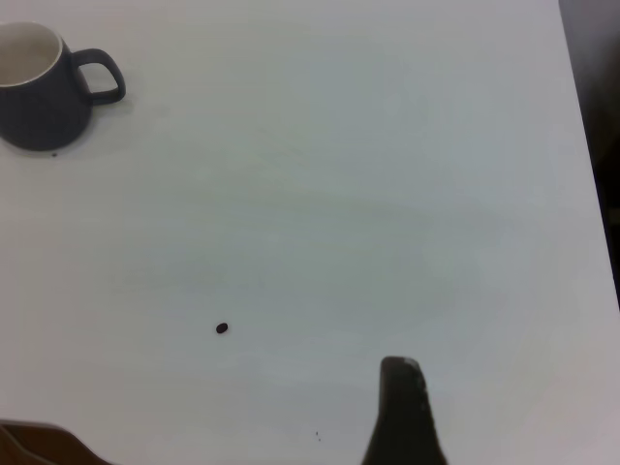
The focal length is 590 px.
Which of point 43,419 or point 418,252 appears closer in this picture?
point 43,419

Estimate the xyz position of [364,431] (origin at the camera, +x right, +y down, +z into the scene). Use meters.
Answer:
(0.046, 0.147, 0.449)

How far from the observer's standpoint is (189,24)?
647 mm

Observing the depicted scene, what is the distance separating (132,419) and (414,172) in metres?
0.330

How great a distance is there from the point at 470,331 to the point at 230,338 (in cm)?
19.8

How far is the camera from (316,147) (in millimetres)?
575

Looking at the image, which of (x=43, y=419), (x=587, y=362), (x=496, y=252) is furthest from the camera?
(x=496, y=252)

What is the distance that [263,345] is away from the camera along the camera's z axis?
478mm

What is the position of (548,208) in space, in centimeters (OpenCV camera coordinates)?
(22.6, -2.7, 55.1)

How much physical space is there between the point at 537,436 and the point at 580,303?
12.4 cm

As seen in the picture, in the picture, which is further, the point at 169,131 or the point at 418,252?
the point at 169,131

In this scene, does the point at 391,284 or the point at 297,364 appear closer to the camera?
the point at 297,364

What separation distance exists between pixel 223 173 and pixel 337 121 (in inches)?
5.05

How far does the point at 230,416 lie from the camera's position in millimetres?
451

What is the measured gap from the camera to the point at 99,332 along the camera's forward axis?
0.478 m

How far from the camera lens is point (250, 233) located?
1.728 ft

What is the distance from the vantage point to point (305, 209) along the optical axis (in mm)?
541

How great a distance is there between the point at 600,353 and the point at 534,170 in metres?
0.182

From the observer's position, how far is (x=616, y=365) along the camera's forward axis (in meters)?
0.482

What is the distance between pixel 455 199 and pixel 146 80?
0.332 m

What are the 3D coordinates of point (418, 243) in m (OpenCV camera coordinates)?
(0.102, 0.006, 0.528)

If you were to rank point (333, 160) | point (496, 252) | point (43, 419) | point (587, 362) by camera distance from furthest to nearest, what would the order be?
point (333, 160)
point (496, 252)
point (587, 362)
point (43, 419)

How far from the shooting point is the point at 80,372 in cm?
46.2
